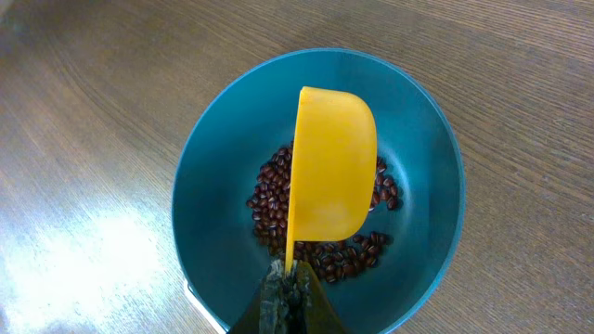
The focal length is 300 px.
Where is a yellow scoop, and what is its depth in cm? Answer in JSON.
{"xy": [335, 147], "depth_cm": 9.9}
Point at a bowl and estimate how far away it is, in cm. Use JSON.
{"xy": [244, 126], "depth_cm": 22.5}
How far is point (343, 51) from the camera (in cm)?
17.7
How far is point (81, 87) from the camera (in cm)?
44.7
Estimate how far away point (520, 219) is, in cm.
21.0
